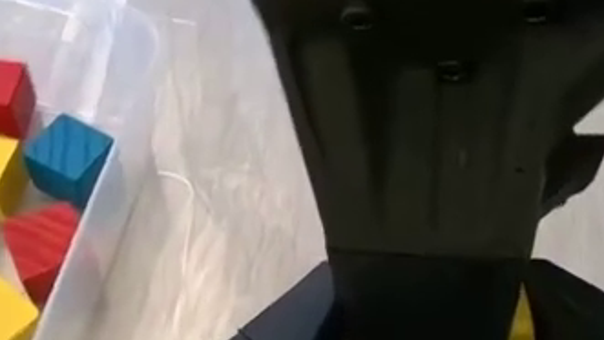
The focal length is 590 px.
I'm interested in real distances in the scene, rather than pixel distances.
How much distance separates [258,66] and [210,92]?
0.038m

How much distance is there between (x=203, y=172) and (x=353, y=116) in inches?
10.54

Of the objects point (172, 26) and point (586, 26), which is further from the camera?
point (172, 26)

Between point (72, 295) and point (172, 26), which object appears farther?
point (172, 26)

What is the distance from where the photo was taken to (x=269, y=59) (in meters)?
0.392

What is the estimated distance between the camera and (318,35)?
7.2 centimetres

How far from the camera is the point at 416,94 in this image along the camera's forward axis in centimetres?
7.2

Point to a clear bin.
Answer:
(97, 201)

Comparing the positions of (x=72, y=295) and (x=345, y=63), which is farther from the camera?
(x=72, y=295)

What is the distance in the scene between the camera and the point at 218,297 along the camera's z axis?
0.297 meters

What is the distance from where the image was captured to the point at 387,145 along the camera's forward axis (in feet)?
0.247

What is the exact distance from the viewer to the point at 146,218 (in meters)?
0.316

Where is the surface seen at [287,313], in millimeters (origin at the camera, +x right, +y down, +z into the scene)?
(-2, 20, 82)

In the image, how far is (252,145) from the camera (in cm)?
35.1

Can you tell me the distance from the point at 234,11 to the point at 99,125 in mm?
126

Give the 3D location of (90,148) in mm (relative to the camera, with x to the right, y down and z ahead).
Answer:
(-100, -10, 293)

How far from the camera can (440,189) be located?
0.075 metres

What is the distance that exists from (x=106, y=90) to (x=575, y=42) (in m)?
0.309
